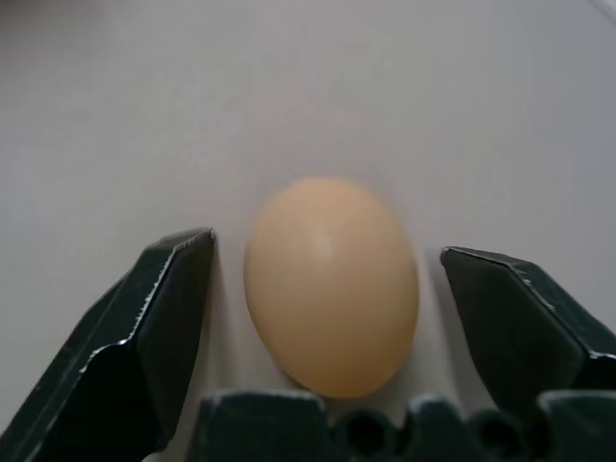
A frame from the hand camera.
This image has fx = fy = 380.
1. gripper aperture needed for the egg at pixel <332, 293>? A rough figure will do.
4cm.
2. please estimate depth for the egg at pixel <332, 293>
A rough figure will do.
8cm.
